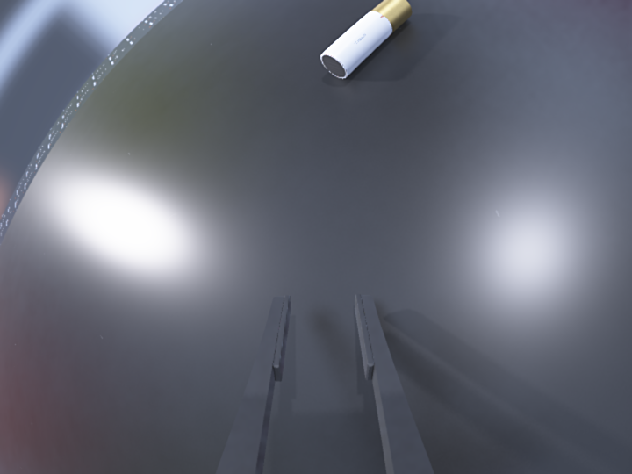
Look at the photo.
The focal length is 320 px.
* **the battery at pixel 365,37 / the spot at 376,247 distance (mm):** 113
* **more remote of the spot at 261,31 and the spot at 358,221:** spot at 261,31
* **more distant: the spot at 533,299 or the spot at 255,262:** spot at 255,262
* **the battery at pixel 365,37 depth from viewpoint (mm):** 146
* **the spot at 364,225 depth estimate (mm):** 126
* **more remote of the spot at 376,247 and the spot at 149,36:** spot at 149,36
* **the spot at 149,36 → the spot at 364,225 length (mm):** 432
